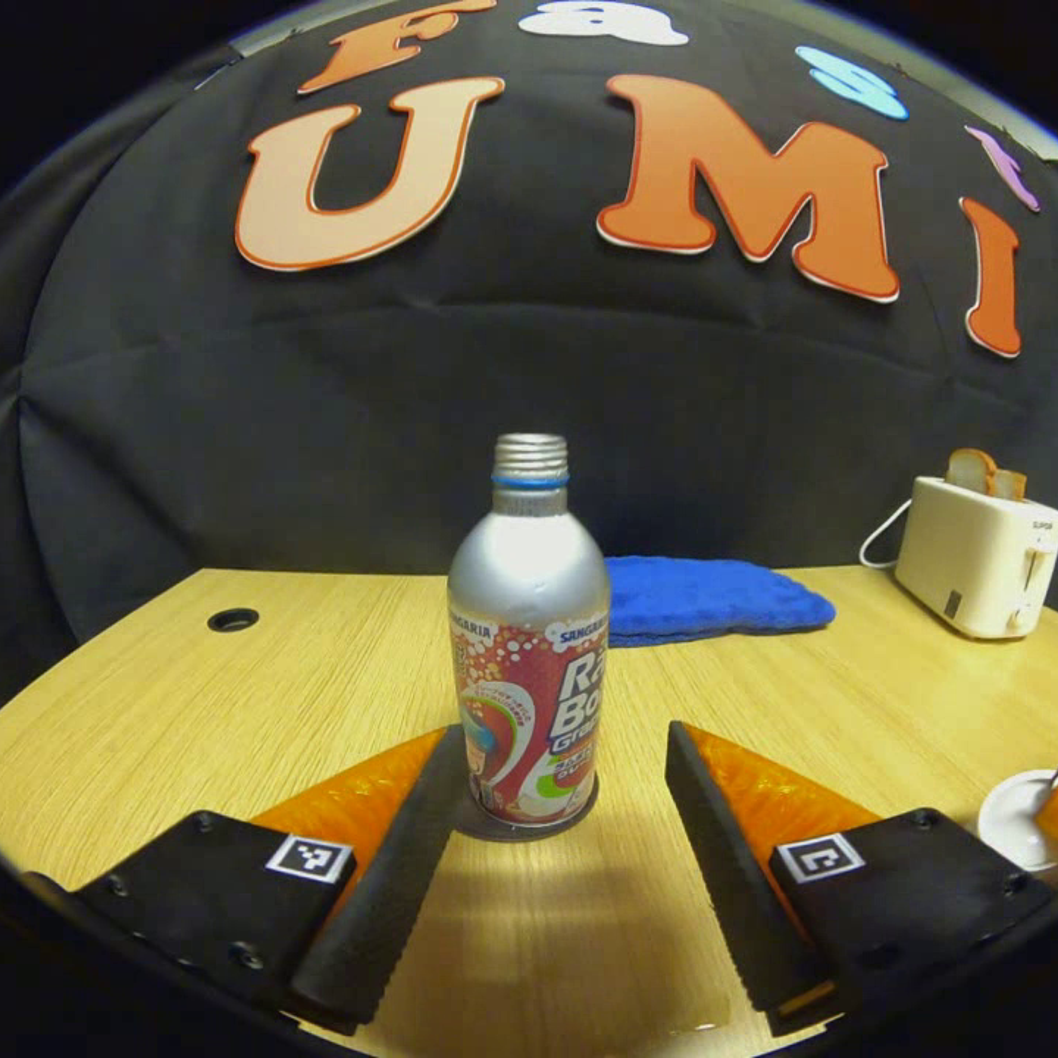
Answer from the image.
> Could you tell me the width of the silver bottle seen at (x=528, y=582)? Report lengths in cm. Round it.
Close to 5 centimetres.
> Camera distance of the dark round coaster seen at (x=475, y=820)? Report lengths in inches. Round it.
Somewhere near 7 inches.
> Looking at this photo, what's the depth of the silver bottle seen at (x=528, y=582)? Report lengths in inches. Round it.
The silver bottle seen at (x=528, y=582) sits about 5 inches away.
